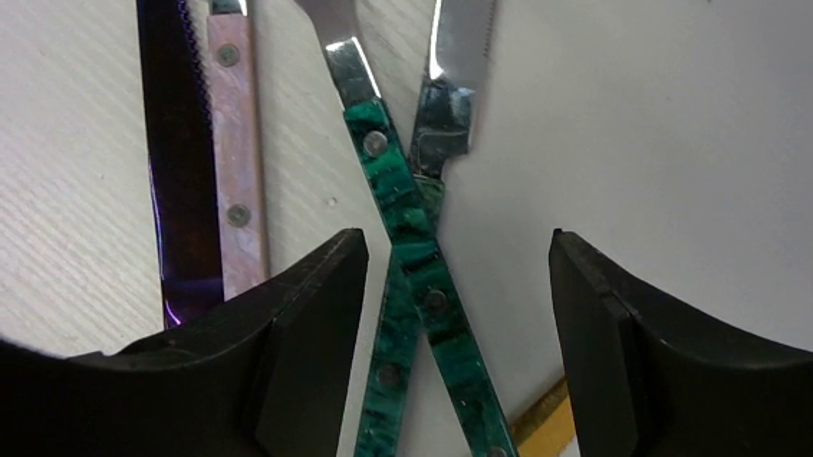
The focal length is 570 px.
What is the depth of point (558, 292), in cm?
13.3
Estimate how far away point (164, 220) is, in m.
0.163
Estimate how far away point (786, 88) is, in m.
0.171
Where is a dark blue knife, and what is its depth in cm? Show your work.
Pixel: (177, 108)
Endpoints: (145, 127), (210, 122)
Size in the image = sqrt((210 - 145)^2 + (127 - 122)^2) = 65 px
True size ≈ 1.9 cm
Depth = focal length * true size / size in the image = 570 * 1.9 / 65 = 16.7 cm
